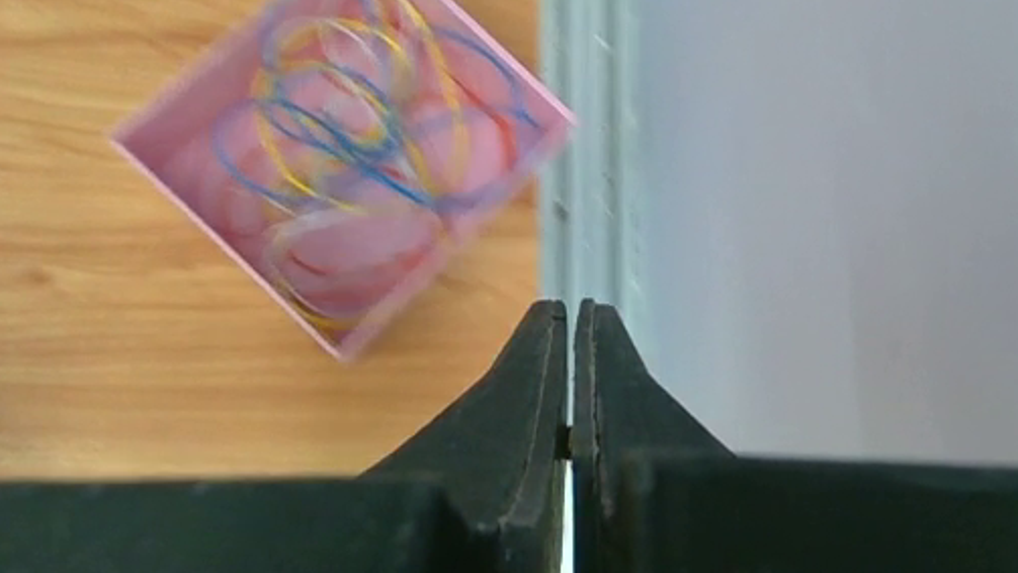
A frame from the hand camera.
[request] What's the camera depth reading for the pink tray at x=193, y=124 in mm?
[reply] about 450 mm
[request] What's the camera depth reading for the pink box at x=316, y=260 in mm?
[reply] about 474 mm
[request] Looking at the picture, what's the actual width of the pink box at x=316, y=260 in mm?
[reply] about 180 mm
